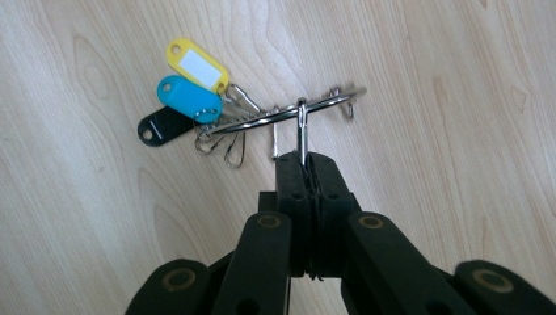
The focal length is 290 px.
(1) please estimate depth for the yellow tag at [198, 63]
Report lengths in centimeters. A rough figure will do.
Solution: 19 cm.
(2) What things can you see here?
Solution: Three plastic tags, metal ring with clips, black gripper
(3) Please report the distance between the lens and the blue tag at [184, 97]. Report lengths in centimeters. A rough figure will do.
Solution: 18 cm.
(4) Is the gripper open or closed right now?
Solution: It's closed, with its fingertips together around a piece of metal.
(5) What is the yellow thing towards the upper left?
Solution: A plastic key tag
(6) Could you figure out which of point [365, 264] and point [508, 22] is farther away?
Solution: Point [508, 22].
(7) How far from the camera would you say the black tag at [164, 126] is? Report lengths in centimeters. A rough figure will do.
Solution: 19 cm.
